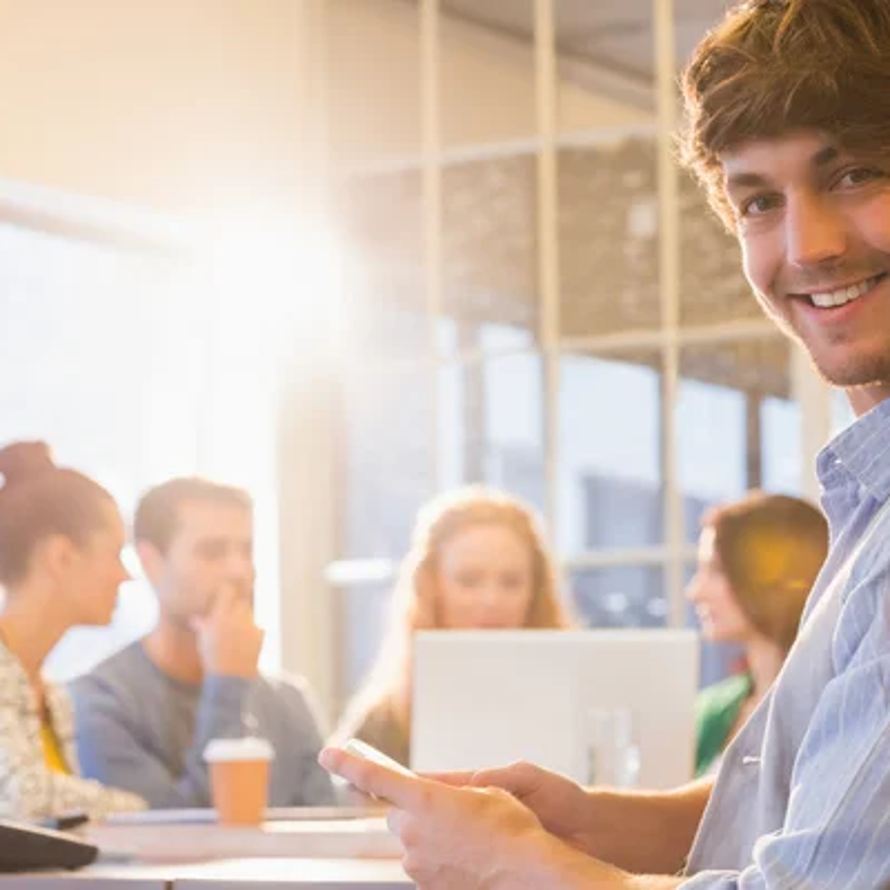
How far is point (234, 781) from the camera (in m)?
2.509
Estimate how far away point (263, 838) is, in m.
2.027
